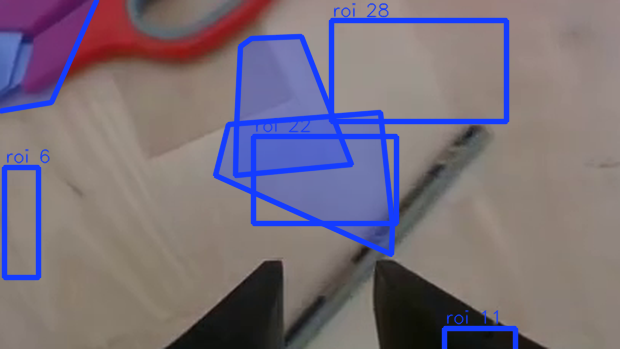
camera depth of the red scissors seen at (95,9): 14 cm
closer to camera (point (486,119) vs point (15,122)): Point (15,122)
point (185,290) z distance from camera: 14 cm
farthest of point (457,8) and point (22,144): Point (457,8)
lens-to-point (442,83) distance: 16 cm
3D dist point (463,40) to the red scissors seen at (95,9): 11 cm
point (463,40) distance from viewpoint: 16 cm
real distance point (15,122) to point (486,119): 14 cm
